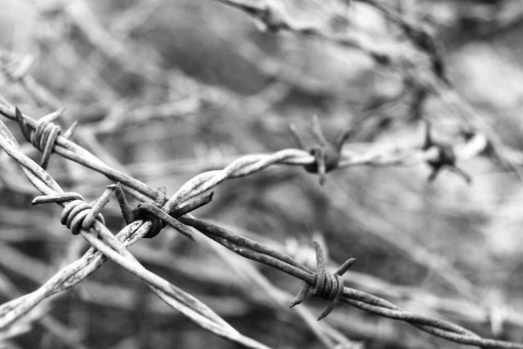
> How far is the wire knot near x=157, y=212 away from the wire twist near x=324, y=283? Roughly is fine. Reply in plain English.
It's about 0.07 metres.
> How far is point x=53, y=134 away from the barb near x=321, y=150? Roughly is fine. Reply in plain English.
It's about 0.12 metres.
> How far is point x=331, y=159 away from point x=144, y=218? Roughly is fine. Reply in plain English.
It's about 0.10 metres.
> What's the z-distance of the wire knot near x=157, y=212 from the camera? Roughly is fine. Reply in plain English.
I'd estimate 0.23 metres.
